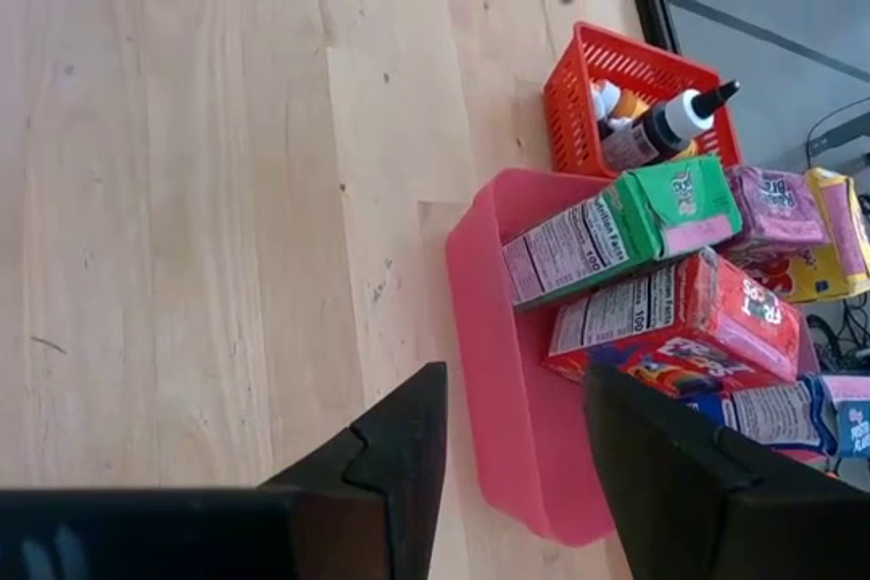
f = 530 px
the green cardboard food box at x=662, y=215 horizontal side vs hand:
right
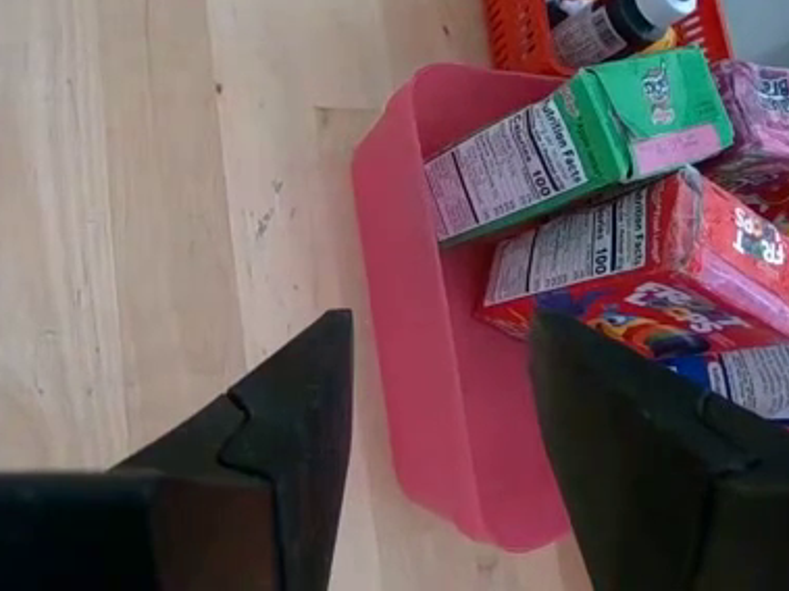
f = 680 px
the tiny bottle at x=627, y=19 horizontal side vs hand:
right
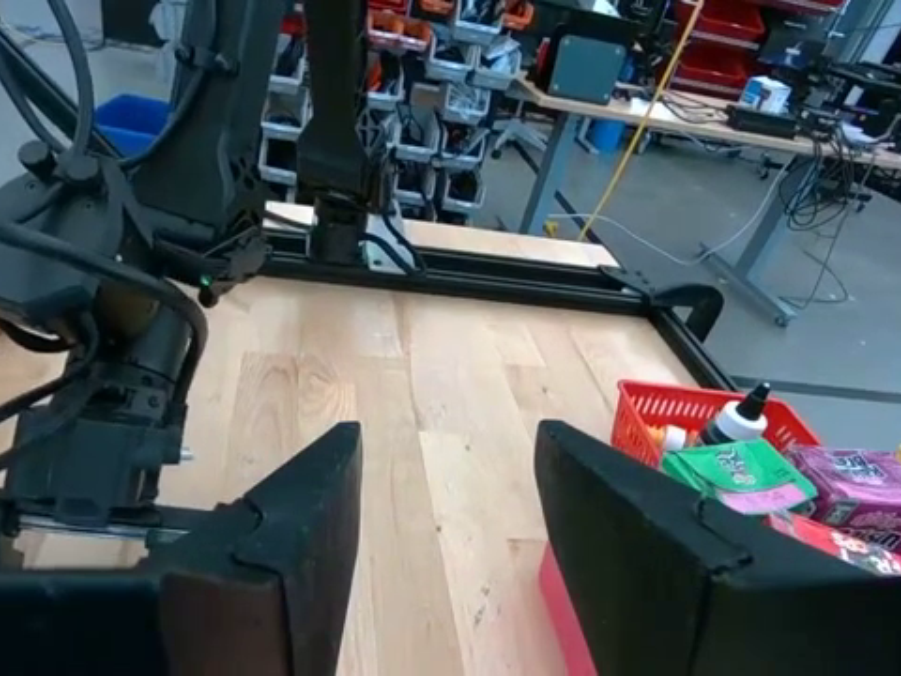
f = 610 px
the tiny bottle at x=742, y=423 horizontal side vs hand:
right
